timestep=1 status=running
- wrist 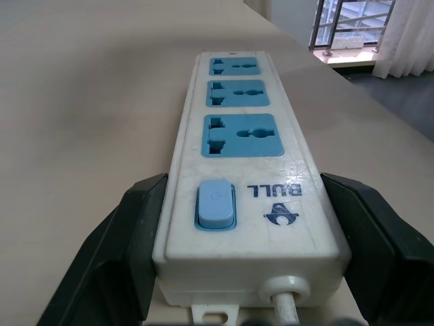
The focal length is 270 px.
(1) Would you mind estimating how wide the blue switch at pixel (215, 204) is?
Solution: About 0.5 in, judging by the image.
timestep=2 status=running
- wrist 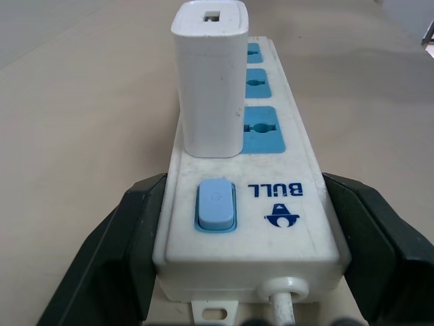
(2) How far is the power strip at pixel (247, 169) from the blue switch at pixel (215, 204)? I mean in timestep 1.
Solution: Around 0.9 in.
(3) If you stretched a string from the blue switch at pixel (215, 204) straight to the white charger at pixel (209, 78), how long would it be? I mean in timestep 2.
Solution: It comes to 1.5 in.
